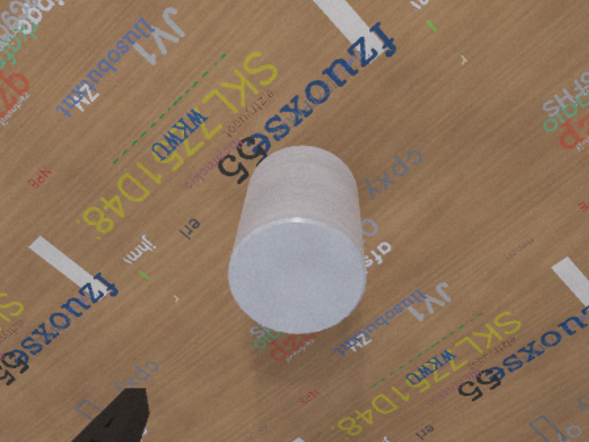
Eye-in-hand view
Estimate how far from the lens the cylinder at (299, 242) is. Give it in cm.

Somewhere near 21.7 centimetres.

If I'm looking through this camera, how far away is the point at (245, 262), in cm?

22.2 centimetres from the camera.

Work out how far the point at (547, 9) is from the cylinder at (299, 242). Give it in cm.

Around 13.1 centimetres.

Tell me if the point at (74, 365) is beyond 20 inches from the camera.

no

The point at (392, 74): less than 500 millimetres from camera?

yes

